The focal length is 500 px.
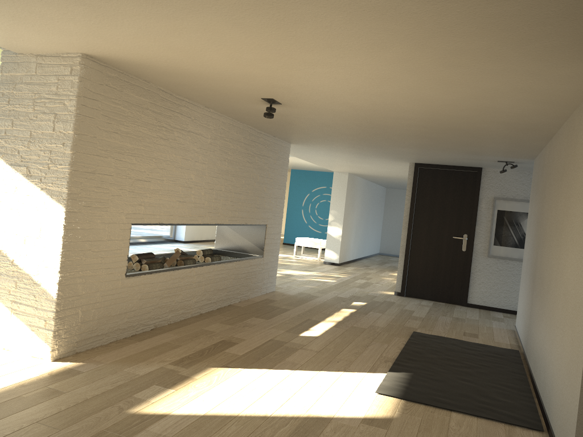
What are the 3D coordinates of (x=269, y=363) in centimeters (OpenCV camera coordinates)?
(-16, 109, 361)

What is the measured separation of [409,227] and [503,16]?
18.2 ft

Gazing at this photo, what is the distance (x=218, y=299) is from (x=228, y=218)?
2.75 feet

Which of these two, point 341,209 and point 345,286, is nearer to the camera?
point 345,286

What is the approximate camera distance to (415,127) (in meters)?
4.48

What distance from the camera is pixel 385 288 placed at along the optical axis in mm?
7954

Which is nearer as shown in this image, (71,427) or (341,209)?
(71,427)

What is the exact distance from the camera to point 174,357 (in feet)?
11.6

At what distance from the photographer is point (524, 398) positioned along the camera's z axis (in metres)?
3.41

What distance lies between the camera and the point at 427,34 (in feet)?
7.29

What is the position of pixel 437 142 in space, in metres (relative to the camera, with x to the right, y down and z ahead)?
(1.51, -0.72, 5.21)

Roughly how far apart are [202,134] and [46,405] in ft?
8.78

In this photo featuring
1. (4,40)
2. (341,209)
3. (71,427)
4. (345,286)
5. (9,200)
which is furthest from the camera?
(341,209)

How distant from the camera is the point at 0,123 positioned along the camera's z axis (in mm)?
3380

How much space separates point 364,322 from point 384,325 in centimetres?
20

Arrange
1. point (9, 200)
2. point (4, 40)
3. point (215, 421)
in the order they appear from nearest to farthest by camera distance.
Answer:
point (215, 421) → point (4, 40) → point (9, 200)

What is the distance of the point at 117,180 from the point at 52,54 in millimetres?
915

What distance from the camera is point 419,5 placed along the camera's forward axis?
75.9 inches

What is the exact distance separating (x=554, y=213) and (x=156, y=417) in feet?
9.93

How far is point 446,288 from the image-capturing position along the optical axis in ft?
23.5

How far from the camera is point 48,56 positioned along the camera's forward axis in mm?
3265

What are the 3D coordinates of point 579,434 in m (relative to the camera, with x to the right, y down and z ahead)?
(1.29, 1.00, 2.26)

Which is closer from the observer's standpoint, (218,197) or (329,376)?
(329,376)
